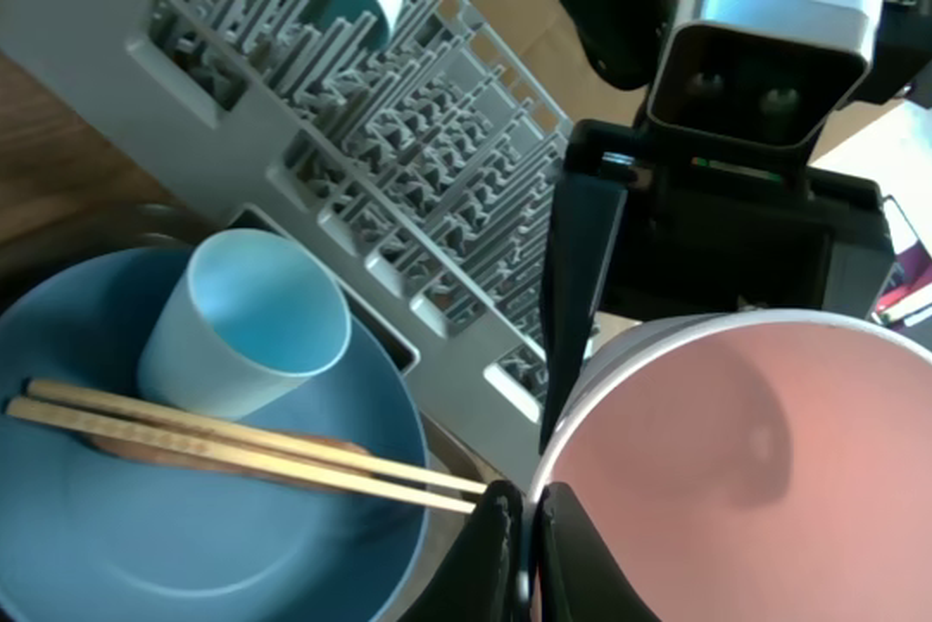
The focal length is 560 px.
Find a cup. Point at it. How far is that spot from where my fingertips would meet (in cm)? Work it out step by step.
Where the fingertips would meet: pixel (516, 510), depth: about 9.5 cm
Cup: pixel (251, 330), depth: about 29.8 cm
Forward = object depth - fingertip depth = 29.8 - 9.5 = 20.3 cm
Right of the fingertips: about -14.4 cm
Down from the fingertips: about -2.3 cm
Straight-line distance = sqrt(forward^2 + right^2 + down^2) = sqrt(20.3^2 + (-14.4)^2 + (-2.3)^2) = 25.0 cm
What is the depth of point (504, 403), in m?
0.402
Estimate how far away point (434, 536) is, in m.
0.360
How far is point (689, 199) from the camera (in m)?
0.169
